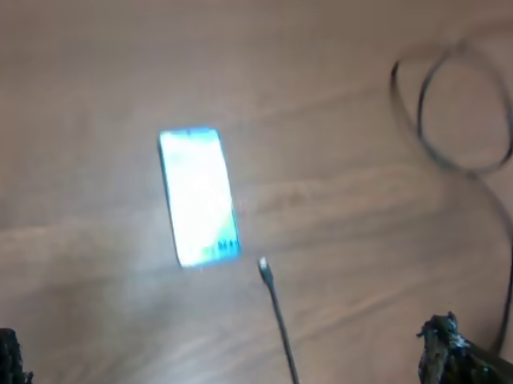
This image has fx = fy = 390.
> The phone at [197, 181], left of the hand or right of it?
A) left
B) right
A) left
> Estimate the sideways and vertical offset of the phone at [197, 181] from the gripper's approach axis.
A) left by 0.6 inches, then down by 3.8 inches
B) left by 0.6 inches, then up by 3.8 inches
A) left by 0.6 inches, then down by 3.8 inches
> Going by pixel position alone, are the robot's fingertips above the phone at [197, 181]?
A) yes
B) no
B) no
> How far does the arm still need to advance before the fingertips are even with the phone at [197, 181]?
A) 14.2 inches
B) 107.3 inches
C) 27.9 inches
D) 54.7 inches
A) 14.2 inches
